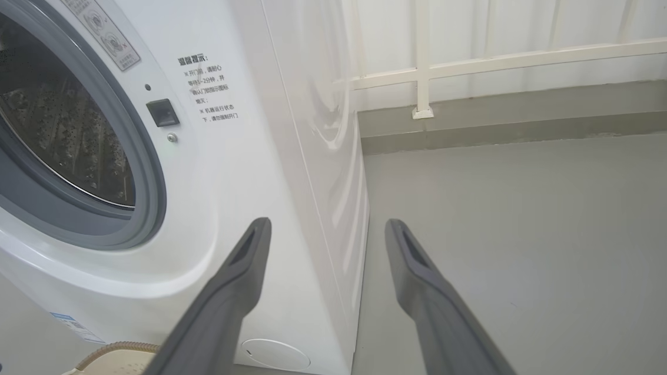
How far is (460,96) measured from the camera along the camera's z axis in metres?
1.03

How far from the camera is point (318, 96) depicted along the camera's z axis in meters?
0.32

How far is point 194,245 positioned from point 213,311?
11.33 inches

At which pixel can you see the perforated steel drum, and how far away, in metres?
[55, 116], 0.453 metres

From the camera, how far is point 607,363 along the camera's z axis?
0.41 m

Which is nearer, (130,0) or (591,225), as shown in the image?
(130,0)

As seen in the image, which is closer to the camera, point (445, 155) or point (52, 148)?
point (52, 148)

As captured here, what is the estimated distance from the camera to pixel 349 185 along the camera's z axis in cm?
48.7

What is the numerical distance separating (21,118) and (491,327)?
0.80m

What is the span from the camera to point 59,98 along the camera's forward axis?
467mm

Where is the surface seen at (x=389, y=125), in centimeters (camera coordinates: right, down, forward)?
(19.1, -21.1, 99.3)

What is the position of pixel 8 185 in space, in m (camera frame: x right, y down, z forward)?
(-0.446, -0.003, 0.354)

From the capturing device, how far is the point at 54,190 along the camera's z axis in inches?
16.04

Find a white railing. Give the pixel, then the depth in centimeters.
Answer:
(422, 45), 85.8 centimeters

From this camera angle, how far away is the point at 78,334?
553mm

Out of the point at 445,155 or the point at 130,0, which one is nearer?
the point at 130,0

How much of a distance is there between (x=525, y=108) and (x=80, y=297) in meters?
1.20

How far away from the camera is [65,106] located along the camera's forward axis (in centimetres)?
47.9

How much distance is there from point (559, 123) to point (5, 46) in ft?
3.94
